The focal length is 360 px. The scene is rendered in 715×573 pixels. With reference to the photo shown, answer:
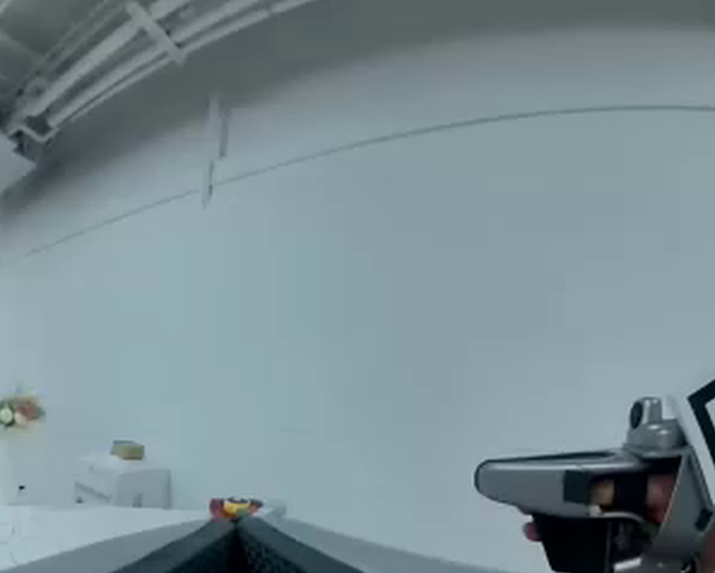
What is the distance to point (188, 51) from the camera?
1.602 metres

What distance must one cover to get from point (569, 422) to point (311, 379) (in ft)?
2.685

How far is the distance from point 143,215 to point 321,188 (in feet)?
3.659

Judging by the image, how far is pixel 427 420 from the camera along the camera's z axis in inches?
43.85

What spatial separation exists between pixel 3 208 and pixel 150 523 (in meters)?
4.223

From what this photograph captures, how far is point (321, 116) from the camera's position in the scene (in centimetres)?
165.6

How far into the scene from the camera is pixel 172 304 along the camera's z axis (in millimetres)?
1560

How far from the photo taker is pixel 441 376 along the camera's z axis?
3.766ft

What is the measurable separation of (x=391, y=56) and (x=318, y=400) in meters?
1.565

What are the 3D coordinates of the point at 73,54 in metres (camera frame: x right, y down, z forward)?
(-1.826, -1.757, 1.855)

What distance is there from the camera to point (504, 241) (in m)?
1.233

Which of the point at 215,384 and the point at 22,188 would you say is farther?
the point at 22,188

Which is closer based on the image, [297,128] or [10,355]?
[297,128]

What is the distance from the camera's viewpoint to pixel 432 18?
167.3 centimetres

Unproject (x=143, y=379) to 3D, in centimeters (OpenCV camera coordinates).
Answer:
(-99.2, 43.3, 146.7)

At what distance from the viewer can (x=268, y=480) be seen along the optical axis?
3.818 feet

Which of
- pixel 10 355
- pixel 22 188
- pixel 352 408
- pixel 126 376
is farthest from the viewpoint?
pixel 22 188

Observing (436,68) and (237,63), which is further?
(237,63)

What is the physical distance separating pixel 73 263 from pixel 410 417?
2293 mm

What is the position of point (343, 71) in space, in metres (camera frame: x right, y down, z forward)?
(-0.020, -1.054, 1.718)

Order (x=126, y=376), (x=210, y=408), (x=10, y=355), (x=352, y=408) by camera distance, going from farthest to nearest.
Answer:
(x=10, y=355)
(x=126, y=376)
(x=210, y=408)
(x=352, y=408)

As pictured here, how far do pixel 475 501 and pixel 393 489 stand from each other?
0.811 feet

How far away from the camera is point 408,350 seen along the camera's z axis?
1201 millimetres
